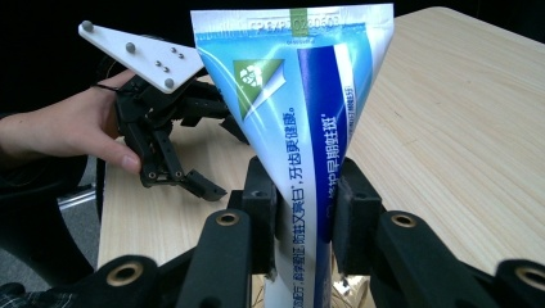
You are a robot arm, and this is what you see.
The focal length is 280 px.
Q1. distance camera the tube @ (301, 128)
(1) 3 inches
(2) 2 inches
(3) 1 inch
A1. 1

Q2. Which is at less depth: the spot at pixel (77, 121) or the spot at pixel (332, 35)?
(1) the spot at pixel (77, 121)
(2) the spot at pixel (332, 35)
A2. 2

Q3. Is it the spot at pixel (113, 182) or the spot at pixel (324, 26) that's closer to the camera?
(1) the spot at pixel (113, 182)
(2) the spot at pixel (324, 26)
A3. 2

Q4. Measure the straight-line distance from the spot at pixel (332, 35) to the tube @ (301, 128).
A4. 1 inch.

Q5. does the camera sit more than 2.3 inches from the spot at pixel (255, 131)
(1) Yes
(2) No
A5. 1

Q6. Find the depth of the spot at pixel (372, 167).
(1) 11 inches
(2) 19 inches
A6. 1

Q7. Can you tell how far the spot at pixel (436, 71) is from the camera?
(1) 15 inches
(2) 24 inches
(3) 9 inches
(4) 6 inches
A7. 1

